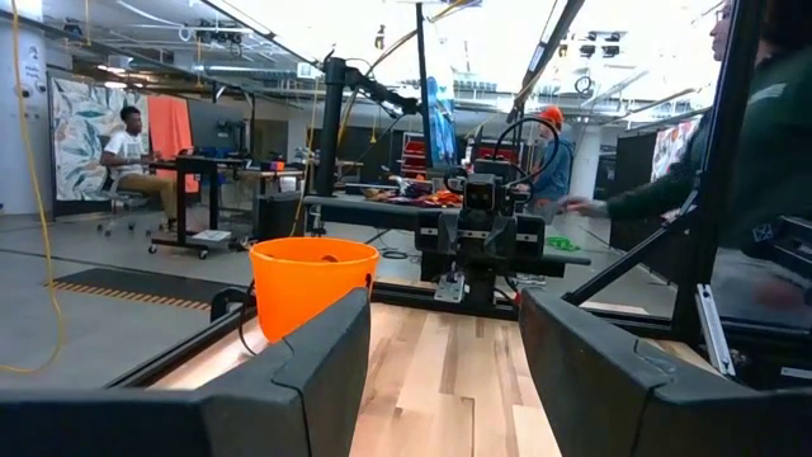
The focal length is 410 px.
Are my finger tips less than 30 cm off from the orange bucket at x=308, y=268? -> No
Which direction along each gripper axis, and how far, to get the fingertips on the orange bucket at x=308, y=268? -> Left: 13.8 cm, then down: 16.2 cm, then forward: 37.2 cm
